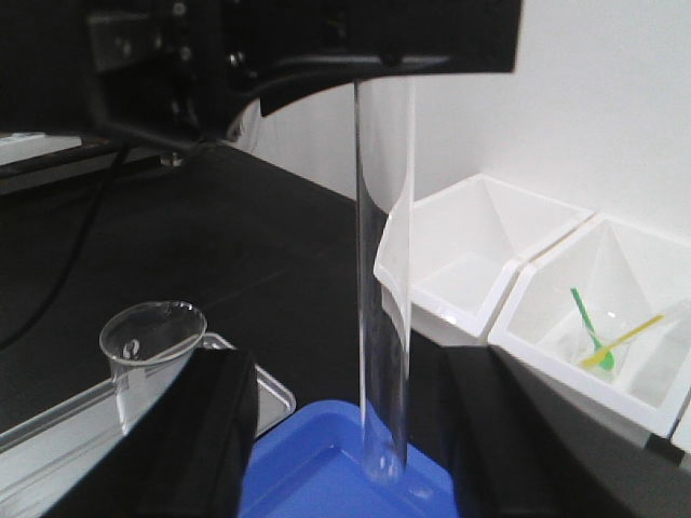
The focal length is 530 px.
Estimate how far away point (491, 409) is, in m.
0.093
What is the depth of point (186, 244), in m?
0.734
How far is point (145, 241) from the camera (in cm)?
73.8
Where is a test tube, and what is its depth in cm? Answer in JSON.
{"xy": [384, 101], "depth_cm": 13.6}
